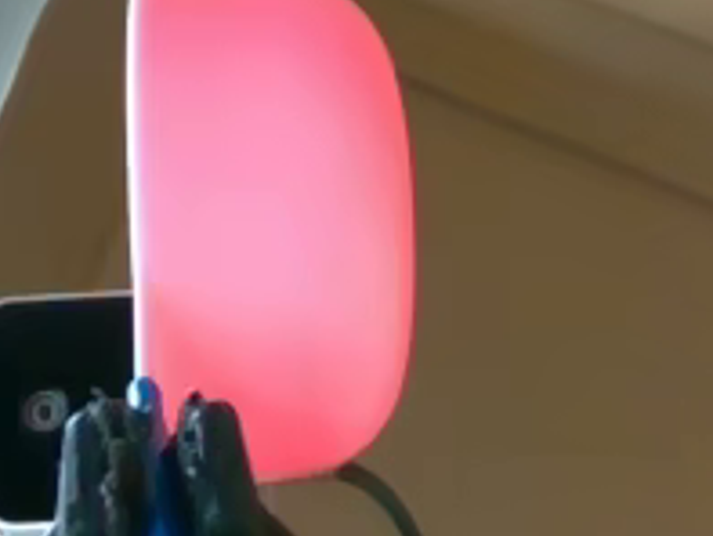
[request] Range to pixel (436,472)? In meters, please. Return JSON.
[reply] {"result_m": 0.871}
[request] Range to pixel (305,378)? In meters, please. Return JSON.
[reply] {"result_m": 0.136}
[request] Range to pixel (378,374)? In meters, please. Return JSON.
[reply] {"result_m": 0.141}
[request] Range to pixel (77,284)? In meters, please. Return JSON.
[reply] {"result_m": 0.904}
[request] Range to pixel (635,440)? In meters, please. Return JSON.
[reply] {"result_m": 0.879}
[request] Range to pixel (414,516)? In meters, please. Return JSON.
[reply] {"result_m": 0.862}
